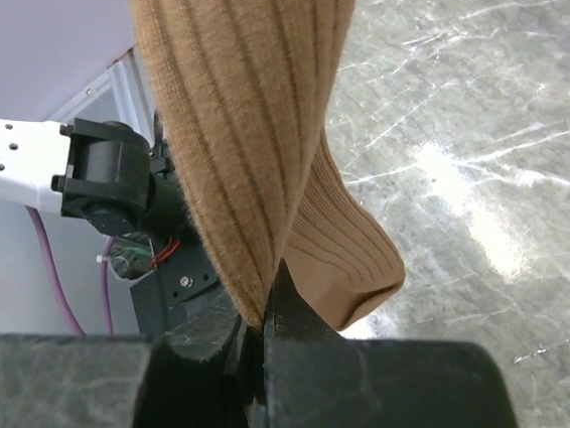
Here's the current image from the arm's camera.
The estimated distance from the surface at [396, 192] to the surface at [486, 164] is 76 mm.
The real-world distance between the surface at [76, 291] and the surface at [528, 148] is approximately 504 mm.
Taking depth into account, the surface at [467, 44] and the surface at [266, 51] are 368 mm apart.
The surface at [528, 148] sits 318 mm from the camera.
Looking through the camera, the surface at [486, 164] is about 328 mm away.
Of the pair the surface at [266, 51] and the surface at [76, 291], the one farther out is the surface at [76, 291].
